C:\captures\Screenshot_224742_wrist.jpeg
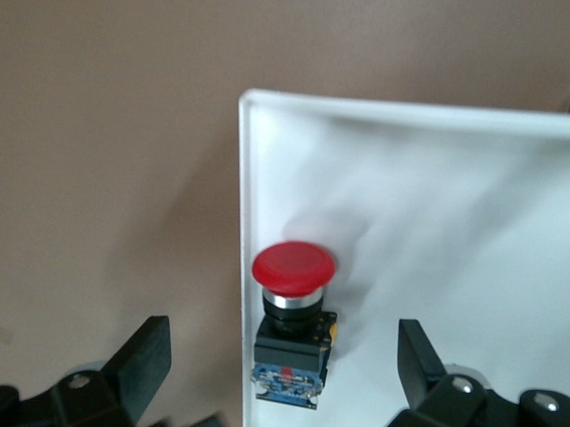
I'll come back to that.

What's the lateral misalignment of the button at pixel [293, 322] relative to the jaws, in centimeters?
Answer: 0.1 to the right
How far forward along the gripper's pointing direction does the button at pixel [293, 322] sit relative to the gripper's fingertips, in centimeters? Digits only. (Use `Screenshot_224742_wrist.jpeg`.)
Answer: 2.8
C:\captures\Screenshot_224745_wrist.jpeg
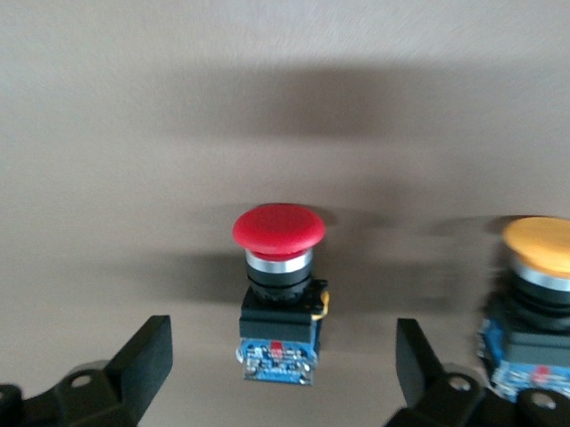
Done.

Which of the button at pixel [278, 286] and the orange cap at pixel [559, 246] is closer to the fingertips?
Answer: button
